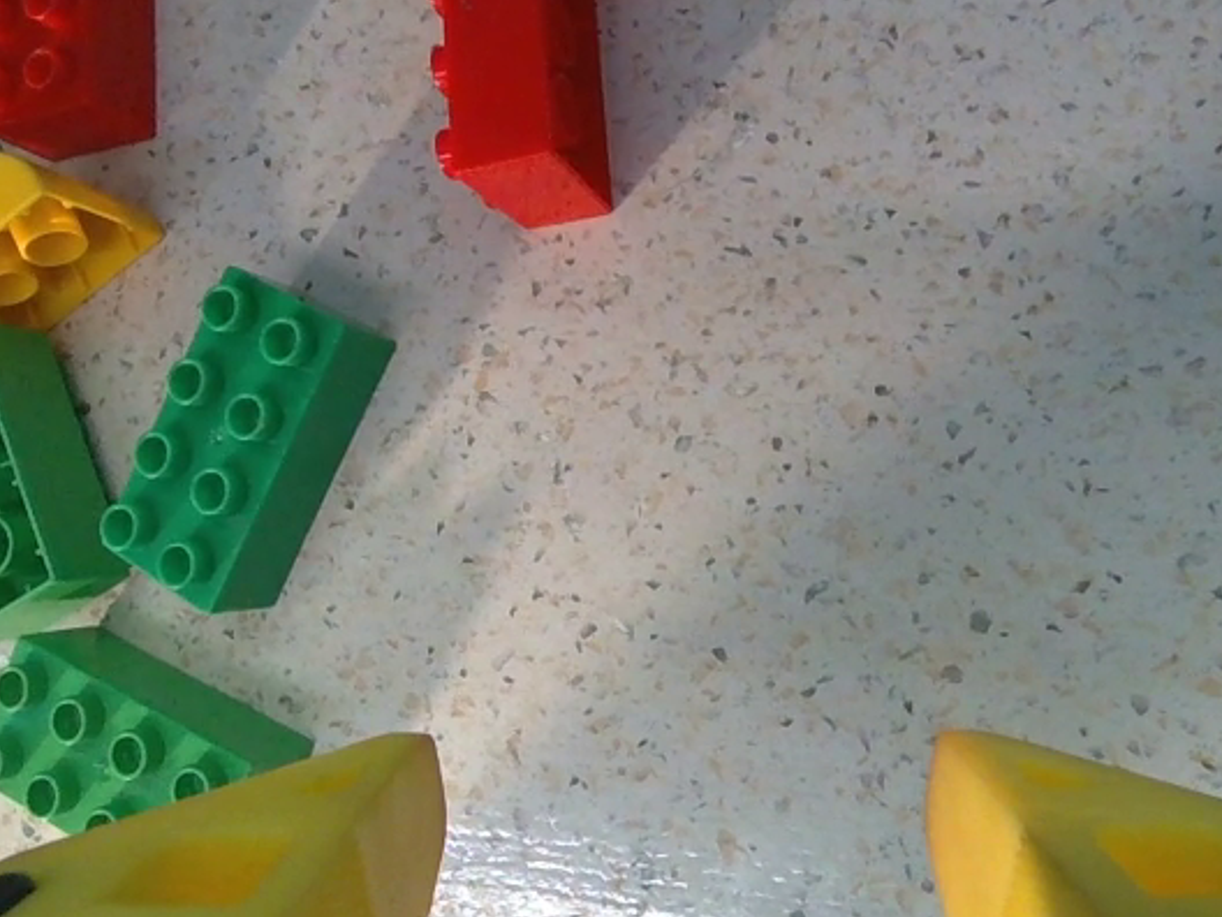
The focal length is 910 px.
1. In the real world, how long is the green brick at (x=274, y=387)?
61 millimeters
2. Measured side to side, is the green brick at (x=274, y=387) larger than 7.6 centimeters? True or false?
false
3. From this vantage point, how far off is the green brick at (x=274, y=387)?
177 millimeters
